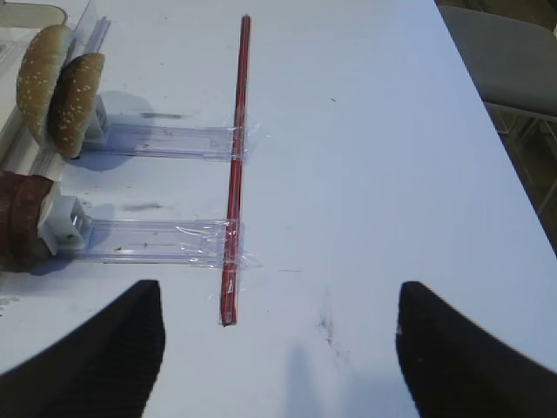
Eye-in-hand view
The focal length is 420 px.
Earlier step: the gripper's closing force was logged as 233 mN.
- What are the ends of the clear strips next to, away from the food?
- The ends of the clear strips are at the long red stick.
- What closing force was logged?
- The logged closing force was 233 mN.
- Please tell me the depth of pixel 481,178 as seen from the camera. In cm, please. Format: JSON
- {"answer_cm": 37.9}
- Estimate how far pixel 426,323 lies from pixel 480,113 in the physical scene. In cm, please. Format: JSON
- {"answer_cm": 39.6}
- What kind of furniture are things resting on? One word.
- Table
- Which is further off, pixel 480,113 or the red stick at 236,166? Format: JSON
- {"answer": "pixel 480,113"}
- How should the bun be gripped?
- Gently, without squashing it
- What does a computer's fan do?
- It moves air to keep the computer's parts cool.
